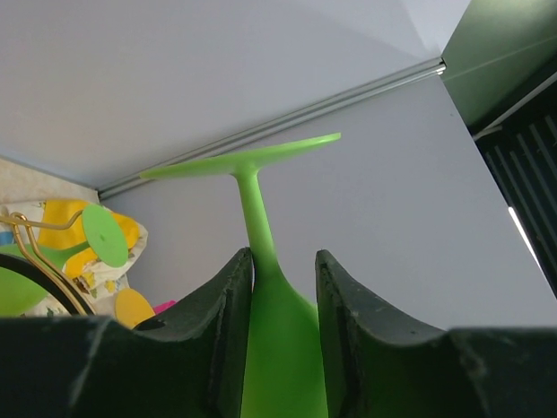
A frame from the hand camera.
> What's the z-distance of point (28, 281) from the camera? Tell me briefly.
Judging by eye, point (28, 281) is 35.8 centimetres from the camera.
> how far away is point (348, 99) from the camera in this shot
Tell me briefly.
The camera depth at point (348, 99) is 89.5 centimetres.
> Estimate how far from the lens point (535, 198) is. Tell me briefly.
In camera coordinates, point (535, 198) has a depth of 249.4 centimetres.
> what depth is point (367, 266) at
Tell me briefly.
The camera is separated from point (367, 266) by 83.7 centimetres.
> Work out which of point (501, 274) and point (168, 187) is closer to the camera. Answer in a sentence.
In the depth comparison of point (501, 274) and point (168, 187), the closer one is point (501, 274).
